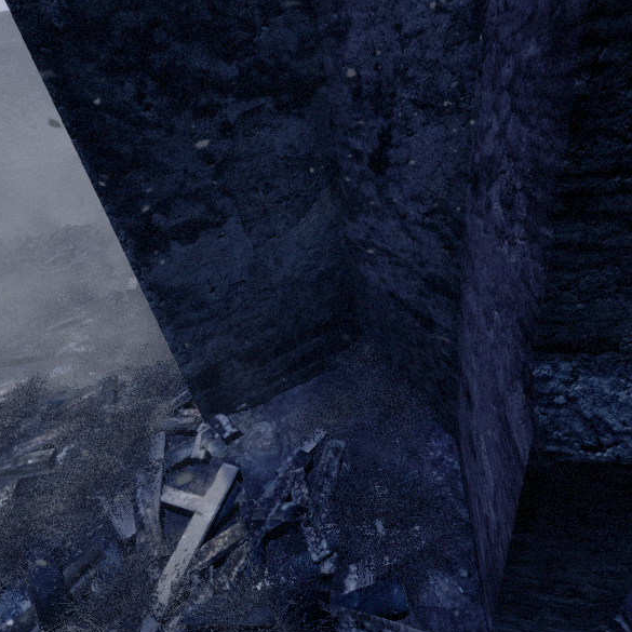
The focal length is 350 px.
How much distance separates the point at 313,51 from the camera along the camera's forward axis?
3.39m

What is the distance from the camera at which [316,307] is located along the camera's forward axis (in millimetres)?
4613

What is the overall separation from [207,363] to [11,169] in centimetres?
2087

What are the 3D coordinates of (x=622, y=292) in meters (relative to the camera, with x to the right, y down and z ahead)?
(1.09, -0.08, 1.21)

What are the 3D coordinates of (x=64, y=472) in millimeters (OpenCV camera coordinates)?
(-2934, 1826, 4127)

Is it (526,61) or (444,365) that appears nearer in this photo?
(526,61)

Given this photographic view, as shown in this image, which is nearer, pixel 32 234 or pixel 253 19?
pixel 253 19

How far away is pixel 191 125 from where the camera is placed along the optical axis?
317 centimetres

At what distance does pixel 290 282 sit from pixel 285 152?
146cm

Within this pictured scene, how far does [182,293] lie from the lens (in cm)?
373

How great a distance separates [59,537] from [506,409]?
13.0 feet

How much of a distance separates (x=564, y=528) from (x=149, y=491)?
372 centimetres

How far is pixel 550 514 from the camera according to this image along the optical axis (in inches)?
65.3

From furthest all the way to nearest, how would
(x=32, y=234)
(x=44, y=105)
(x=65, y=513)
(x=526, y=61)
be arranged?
(x=44, y=105)
(x=32, y=234)
(x=65, y=513)
(x=526, y=61)

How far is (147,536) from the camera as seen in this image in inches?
131

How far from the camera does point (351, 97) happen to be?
3283 mm

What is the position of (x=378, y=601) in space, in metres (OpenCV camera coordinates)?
(0.47, 2.14, 2.64)

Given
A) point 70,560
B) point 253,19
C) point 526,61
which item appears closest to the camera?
point 526,61

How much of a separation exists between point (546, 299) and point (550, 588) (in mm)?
1808

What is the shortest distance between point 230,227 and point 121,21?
1.80 m

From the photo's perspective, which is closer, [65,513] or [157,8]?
[157,8]

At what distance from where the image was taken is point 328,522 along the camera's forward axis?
10.3 feet

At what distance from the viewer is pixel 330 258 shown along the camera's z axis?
442 cm
